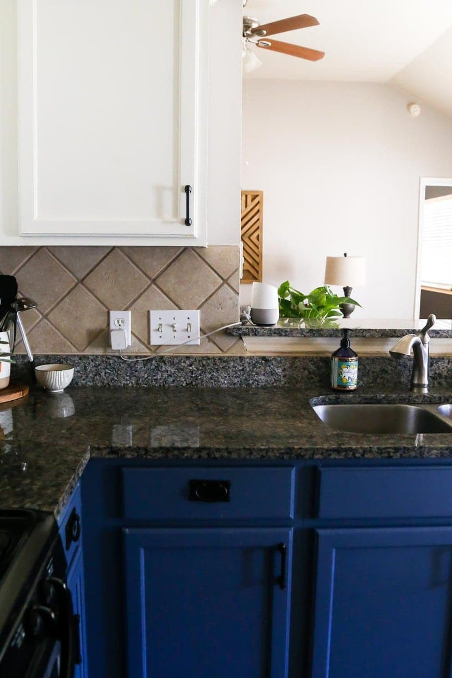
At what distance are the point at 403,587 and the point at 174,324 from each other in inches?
39.5

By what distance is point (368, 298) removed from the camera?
5.63m

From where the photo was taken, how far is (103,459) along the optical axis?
1.36 m

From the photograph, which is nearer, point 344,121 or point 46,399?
point 46,399

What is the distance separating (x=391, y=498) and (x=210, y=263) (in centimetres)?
91

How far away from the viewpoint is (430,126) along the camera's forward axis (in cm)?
550

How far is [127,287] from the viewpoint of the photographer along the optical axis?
187 centimetres

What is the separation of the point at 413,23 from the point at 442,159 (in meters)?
1.78

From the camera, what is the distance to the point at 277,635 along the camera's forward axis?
143 cm

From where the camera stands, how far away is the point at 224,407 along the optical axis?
1673 millimetres

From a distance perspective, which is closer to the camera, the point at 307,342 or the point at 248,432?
the point at 248,432

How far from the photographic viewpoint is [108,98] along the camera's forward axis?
1554 mm

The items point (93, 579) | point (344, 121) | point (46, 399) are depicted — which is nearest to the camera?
point (93, 579)

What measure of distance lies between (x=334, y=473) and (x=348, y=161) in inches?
183

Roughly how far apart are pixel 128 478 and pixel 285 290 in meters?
3.59

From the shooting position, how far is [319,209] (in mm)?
5469

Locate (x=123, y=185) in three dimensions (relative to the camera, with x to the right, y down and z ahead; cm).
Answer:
(-29, -43, 158)

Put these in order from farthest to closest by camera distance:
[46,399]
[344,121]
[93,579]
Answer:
[344,121]
[46,399]
[93,579]

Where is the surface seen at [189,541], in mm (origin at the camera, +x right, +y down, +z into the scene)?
(-88, 482, 1374)

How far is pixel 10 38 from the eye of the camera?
5.02ft

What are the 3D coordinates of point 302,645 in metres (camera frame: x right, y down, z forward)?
(0.19, 0.77, 1.46)

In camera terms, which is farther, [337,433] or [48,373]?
[48,373]

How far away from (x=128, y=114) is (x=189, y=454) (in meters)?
0.94
